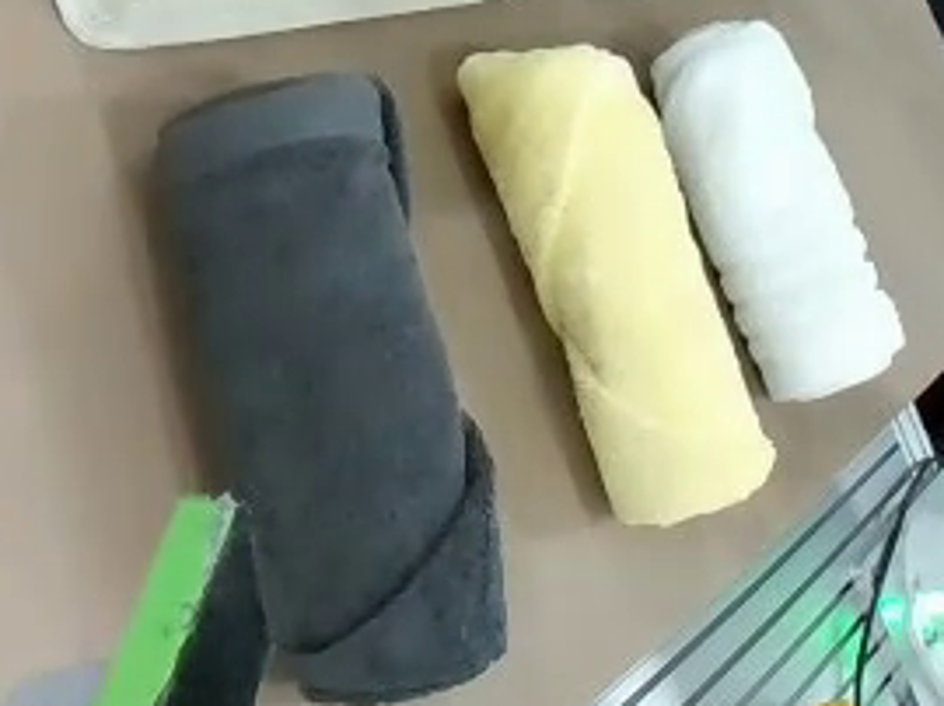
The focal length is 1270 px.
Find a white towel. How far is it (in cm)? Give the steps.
Position in the image: (760, 183)
Opposite edges: (702, 28), (842, 386)
Apparent span = sqrt((842 - 702)**2 + (386 - 28)**2) = 384 px
Physical span ~ 20.6 cm
Depth = focal length * physical span / apparent span = 1270 * 20.6 / 384 = 68.1 cm
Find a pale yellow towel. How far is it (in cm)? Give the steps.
Position in the image: (568, 131)
Opposite edges: (538, 54), (709, 513)
Apparent span = sqrt((709 - 538)**2 + (513 - 54)**2) = 490 px
Physical span ~ 21.2 cm
Depth = focal length * physical span / apparent span = 1270 * 21.2 / 490 = 54.9 cm
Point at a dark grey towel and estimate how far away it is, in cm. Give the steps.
Position in the image: (333, 421)
Opposite edges: (249, 93), (410, 694)
Apparent span = sqrt((410 - 249)**2 + (694 - 93)**2) = 622 px
Physical span ~ 19.9 cm
Depth = focal length * physical span / apparent span = 1270 * 19.9 / 622 = 40.6 cm
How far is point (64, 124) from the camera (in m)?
0.418
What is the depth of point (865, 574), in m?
0.997
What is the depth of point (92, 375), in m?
0.392
